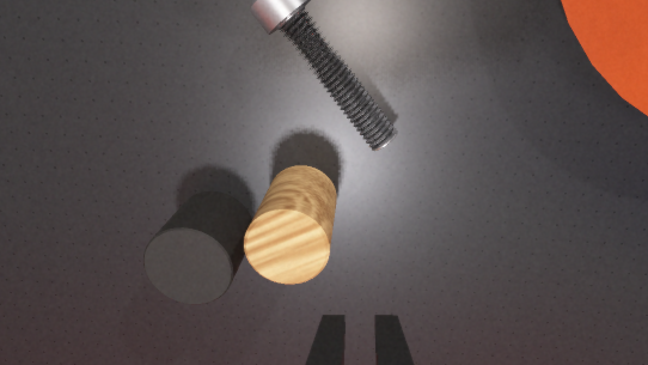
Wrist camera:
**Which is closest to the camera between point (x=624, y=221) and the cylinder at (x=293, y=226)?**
The cylinder at (x=293, y=226)

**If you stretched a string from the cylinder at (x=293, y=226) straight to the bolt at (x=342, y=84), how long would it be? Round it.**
7cm

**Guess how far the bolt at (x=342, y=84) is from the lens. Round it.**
20cm

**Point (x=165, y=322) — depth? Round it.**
28cm

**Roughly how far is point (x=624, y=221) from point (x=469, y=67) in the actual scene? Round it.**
12cm

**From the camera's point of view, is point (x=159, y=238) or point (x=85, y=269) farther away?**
Point (x=85, y=269)

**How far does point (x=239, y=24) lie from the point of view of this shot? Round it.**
21cm

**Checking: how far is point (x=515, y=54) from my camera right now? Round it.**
20cm

